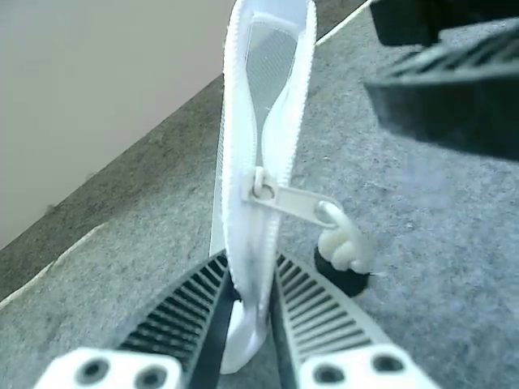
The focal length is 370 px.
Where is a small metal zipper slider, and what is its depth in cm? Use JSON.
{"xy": [262, 190], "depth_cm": 10.5}
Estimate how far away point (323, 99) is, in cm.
39.9
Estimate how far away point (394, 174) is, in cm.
30.3
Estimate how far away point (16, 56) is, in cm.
36.8
